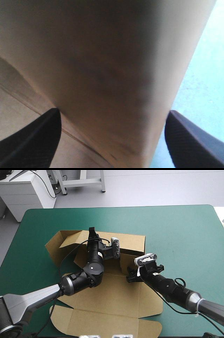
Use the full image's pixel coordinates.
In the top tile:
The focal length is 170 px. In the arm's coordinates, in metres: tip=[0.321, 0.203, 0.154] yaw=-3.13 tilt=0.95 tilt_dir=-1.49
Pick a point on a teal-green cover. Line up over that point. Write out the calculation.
Teal-green cover: pixel (206, 87)
Where the gripper would land: (118, 143)
Offset right in the picture ≈ 0.105 m
Offset up in the picture ≈ 0.063 m
Picture right, in the arm's axes = (cos(yaw), sin(yaw)) = (cos(-3.13), sin(-3.13)) = (-1.000, -0.012)
Picture up, in the arm's axes = (-sin(yaw), cos(yaw)) = (0.012, -1.000)
Move = offset right × picture right + offset up × picture up = 0.105 × (-1.000, -0.012) + 0.063 × (0.012, -1.000) = (-0.104, -0.064) m
Target = tip + move = (0.321, 0.203) + (-0.104, -0.064) = (0.217, 0.139) m
Length of the move = √((-0.104)² + (-0.064)²) = 0.122 m
Lined up before the move (within 0.02 m)? 0.122 ≥ 0.02, so no
